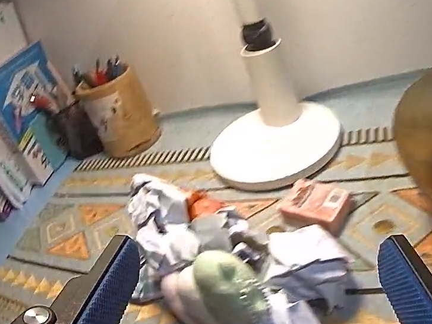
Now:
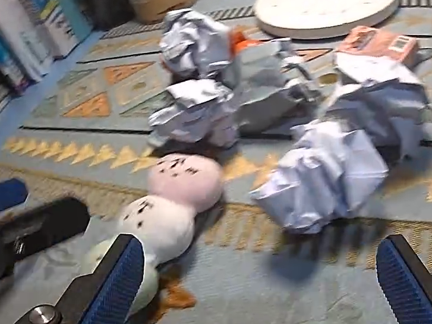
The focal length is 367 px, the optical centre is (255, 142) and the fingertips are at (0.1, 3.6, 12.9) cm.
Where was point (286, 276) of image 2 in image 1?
out of view
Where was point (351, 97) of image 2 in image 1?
[282, 275]
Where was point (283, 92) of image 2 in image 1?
[232, 255]
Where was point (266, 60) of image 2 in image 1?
[215, 231]
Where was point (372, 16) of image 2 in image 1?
[314, 164]
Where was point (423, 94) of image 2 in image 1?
[343, 263]
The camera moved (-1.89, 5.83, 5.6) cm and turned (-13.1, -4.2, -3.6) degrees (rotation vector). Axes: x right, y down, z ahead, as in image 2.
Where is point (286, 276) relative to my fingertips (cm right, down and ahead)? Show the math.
Match in image 1: out of view, so can't triangulate
Depth by eye ≈ 18.3 cm
Right of the camera ≈ 1.7 cm
Down from the camera ≈ 7.0 cm
From the fingertips = (right, down, depth) - fingertips = (1.7, 7.0, 18.3) - (0.1, 3.6, 12.9) = (1.6, 3.4, 5.4) cm
Would the fingertips close on that exact spot? no
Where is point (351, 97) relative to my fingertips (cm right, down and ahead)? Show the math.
Match in image 1: (282, 275)
Lens distortion: too large to triangulate
Depth by eye ≈ 18.5 cm
Right of the camera ≈ 5.0 cm
Down from the camera ≈ -2.4 cm
From the fingertips = (right, down, depth) - fingertips = (5.0, -2.4, 18.5) - (0.1, 3.6, 12.9) = (4.9, -6.0, 5.6) cm
Would the fingertips close on that exact spot? no
